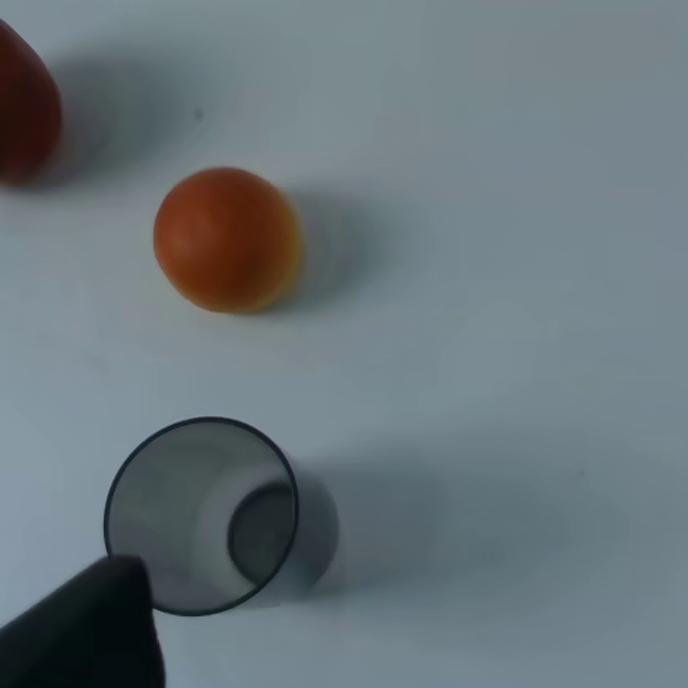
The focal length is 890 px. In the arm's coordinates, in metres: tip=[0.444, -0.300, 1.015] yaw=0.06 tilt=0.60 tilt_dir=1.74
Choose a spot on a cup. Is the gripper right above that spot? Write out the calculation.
Cup: at (206, 514)
Spot straight below the gripper: (499, 542)
Offset right in the image: about -0.124 m
Offset up in the image: about 0.012 m
Image right, in the arm's axes = (cos(yaw), sin(yaw)) = (cos(0.06), sin(0.06)) = (0.998, 0.060)
Image up, in the arm's axes = (-sin(yaw), cos(yaw)) = (-0.060, 0.998)
Move = offset right * image right + offset up * image up = -0.124 * (0.998, 0.060) + 0.012 * (-0.060, 0.998) = (-0.124, 0.005) m
Target = tip + move = (0.444, -0.300) + (-0.124, 0.005) = (0.320, -0.295) m
Distance to move = sqrt((-0.124)^2 + 0.005^2) = 0.124 m
Lined up (within 0.02 m)? 0.124 >= 0.02, so no
